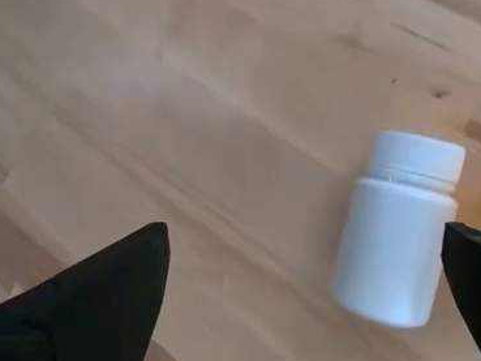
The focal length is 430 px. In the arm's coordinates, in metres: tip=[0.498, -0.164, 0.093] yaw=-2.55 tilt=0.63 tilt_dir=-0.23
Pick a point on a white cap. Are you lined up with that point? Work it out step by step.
White cap: at (408, 153)
Where the gripper would land if lowered straight down: (367, 226)
Gap right in the image ≈ 0.016 m
Gap up in the image ≈ 0.027 m
Image right, in the arm's axes = (cos(yaw), sin(yaw)) = (cos(-2.55), sin(-2.55)) = (-0.830, -0.558)
Image up, in the arm's axes = (-sin(yaw), cos(yaw)) = (0.558, -0.830)
Move = gap right * image right + gap up * image up = 0.016 * (-0.830, -0.558) + 0.027 * (0.558, -0.830) = (0.002, -0.031) m
Goal = tip + move = (0.498, -0.164) + (0.002, -0.031) = (0.500, -0.195) m
Length of the move = sqrt(0.002^2 + (-0.031)^2) = 0.031 m
Lined up (within 0.02 m)? 0.031 >= 0.02, so no
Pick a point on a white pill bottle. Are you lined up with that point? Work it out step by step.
White pill bottle: at (402, 210)
Where the gripper would land if lowered straight down: (367, 226)
Gap right in the image ≈ 0.014 m
Gap up in the image ≈ 0.006 m
Image right, in the arm's axes = (cos(yaw), sin(yaw)) = (cos(-2.55), sin(-2.55)) = (-0.830, -0.558)
Image up, in the arm's axes = (-sin(yaw), cos(yaw)) = (0.558, -0.830)
Move = gap right * image right + gap up * image up = 0.014 * (-0.830, -0.558) + 0.006 * (0.558, -0.830) = (-0.008, -0.013) m
Goal = tip + move = (0.498, -0.164) + (-0.008, -0.013) = (0.490, -0.177) m
Length of the move = sqrt((-0.008)^2 + (-0.013)^2) = 0.015 m
Lined up (within 0.02 m)? 0.015 < 0.02, so yes
